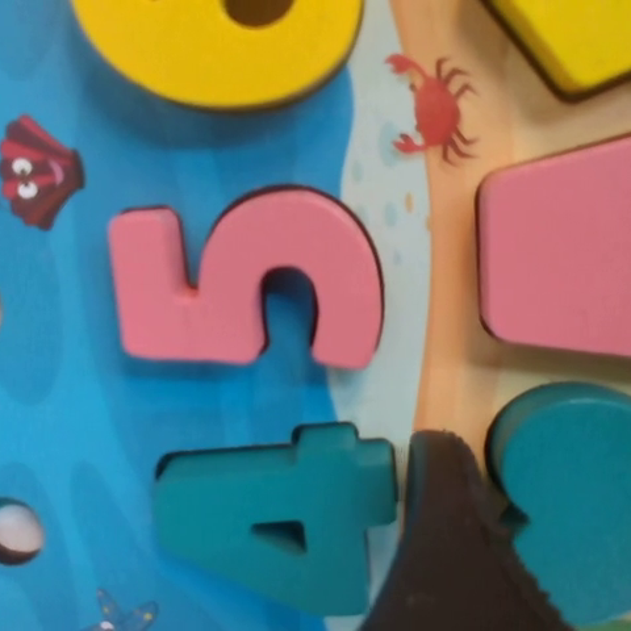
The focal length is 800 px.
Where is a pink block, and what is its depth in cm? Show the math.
Position in the image: (602, 243)
Edges: (602, 145), (602, 352)
Size in the image = 352 - 145 = 207 px
Physical size ≈ 2.8 cm
Distance from the camera = focal length * physical size / size in the image = 800 * 2.8 / 207 = 10.8 cm
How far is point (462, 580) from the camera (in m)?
0.073
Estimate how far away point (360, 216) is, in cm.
11.6
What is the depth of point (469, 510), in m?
0.088
